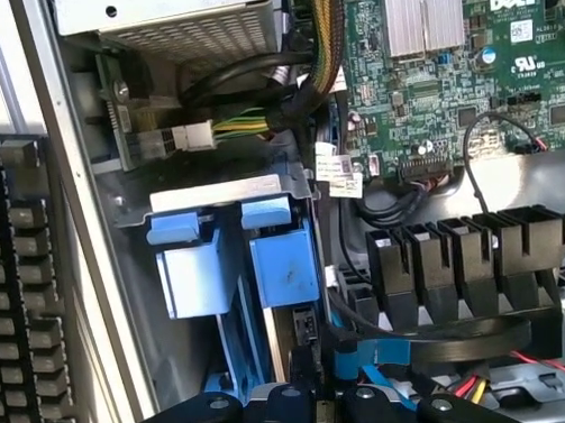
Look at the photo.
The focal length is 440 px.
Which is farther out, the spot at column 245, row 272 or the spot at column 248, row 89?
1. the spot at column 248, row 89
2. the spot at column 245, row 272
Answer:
1
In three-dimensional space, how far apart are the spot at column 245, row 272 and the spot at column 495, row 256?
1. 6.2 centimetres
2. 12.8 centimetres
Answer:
2
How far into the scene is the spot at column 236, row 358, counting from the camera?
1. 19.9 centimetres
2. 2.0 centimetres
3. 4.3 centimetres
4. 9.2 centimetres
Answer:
1
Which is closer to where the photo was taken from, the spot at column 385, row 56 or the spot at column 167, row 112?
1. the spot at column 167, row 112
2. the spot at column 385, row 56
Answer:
1
